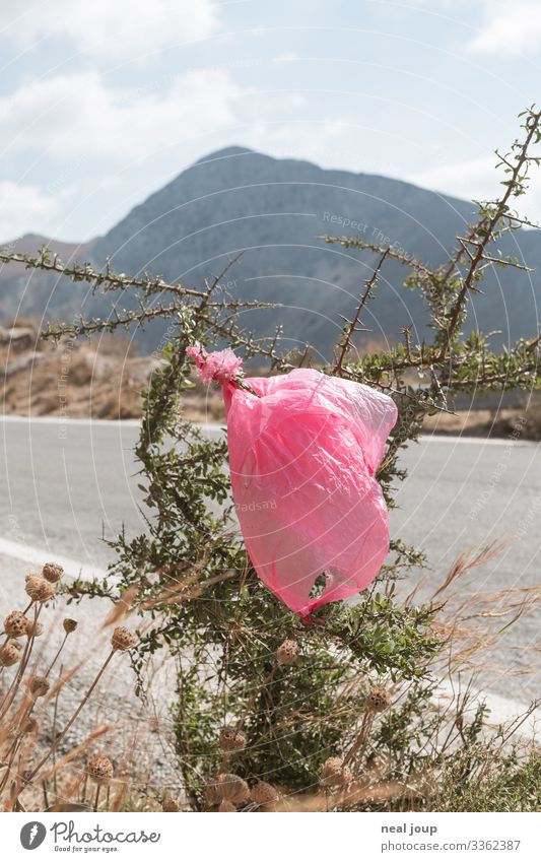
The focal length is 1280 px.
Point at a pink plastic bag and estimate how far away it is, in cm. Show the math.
Pixel: (306, 477)
Edges: (279, 376), (338, 597)
Span in the image = sqrt((338 - 279)**2 + (597 - 376)**2) = 229 px
Actual span ~ 28.0 cm
Distance = focal length * actual span / span in the image = 1280 * 28.0 / 229 = 156.5 cm
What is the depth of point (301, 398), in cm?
157.7
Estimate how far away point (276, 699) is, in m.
1.95
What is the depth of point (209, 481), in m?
1.85
